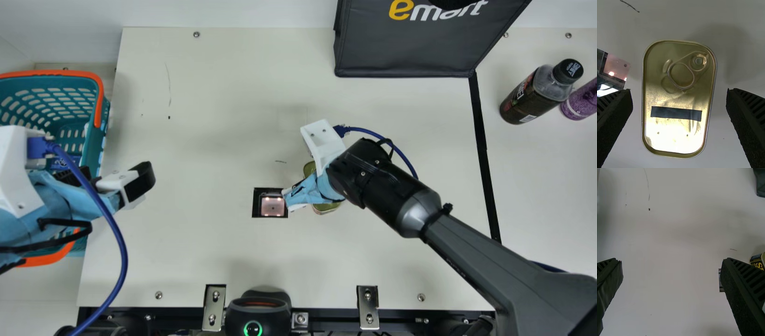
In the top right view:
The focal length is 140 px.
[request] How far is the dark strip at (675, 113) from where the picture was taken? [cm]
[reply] I'd estimate 11.5 cm.
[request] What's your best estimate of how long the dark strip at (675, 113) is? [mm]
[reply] I'd put the dark strip at (675, 113) at 42 mm.
